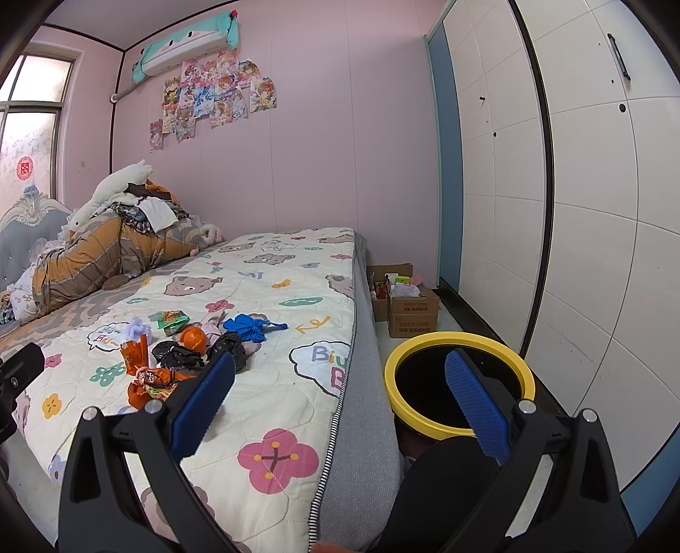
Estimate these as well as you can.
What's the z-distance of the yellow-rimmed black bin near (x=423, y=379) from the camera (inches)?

Approximately 19.0 in.

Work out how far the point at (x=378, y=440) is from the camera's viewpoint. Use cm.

Approximately 28.0 cm.

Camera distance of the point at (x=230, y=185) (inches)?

Approximately 69.9 in.

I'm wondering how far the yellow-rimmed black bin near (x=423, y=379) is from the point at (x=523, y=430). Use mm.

Approximately 476 mm.

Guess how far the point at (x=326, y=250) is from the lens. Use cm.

Approximately 120.4 cm.

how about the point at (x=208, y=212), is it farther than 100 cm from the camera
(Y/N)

Y.

